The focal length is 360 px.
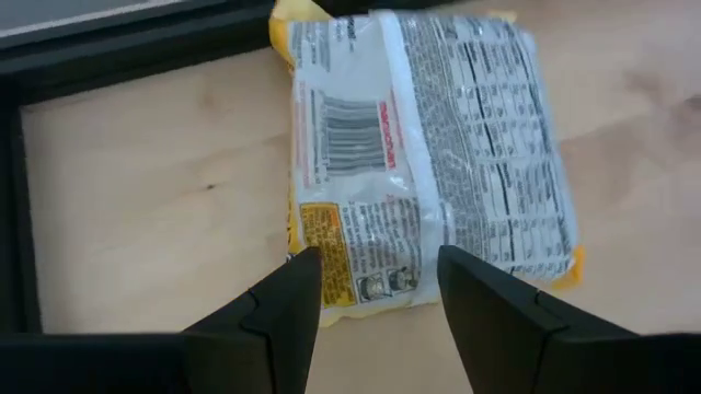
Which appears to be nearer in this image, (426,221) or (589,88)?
(426,221)

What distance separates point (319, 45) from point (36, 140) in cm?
13.5

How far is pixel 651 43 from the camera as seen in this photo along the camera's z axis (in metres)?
0.20

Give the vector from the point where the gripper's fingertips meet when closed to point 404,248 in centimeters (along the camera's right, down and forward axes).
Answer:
(0.6, -0.4, 0.3)

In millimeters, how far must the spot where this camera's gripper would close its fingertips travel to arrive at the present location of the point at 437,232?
20

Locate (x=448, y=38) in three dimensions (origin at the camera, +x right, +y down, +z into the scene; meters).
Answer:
(0.038, -0.064, 0.140)

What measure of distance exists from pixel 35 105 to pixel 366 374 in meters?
0.19

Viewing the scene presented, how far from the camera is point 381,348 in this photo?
0.14m

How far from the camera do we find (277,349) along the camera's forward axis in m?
0.06

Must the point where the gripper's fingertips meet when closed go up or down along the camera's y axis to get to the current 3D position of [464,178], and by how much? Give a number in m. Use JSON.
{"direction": "up", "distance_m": 0.026}

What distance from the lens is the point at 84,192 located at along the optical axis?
0.496 feet

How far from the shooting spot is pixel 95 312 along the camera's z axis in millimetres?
136

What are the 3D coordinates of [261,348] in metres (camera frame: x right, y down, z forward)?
(-0.014, 0.023, 0.054)

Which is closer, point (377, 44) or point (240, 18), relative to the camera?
point (377, 44)

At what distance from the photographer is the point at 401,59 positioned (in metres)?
0.14

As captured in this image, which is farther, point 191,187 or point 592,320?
point 191,187

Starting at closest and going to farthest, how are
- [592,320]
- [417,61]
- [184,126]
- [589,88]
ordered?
[592,320] < [417,61] < [184,126] < [589,88]

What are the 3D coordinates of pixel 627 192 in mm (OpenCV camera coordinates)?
(131, -4, 168)

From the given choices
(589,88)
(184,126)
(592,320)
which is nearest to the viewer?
(592,320)

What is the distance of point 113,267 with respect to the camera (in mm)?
142

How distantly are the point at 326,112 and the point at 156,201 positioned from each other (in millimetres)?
86

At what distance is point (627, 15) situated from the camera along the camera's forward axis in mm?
205

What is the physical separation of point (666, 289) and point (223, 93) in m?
0.22

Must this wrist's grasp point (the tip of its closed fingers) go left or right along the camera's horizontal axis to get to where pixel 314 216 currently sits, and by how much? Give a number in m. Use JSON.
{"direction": "left", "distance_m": 0.023}

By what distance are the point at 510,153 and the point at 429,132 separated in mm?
30

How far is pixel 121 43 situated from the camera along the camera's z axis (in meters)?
0.16

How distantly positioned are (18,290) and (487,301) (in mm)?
165
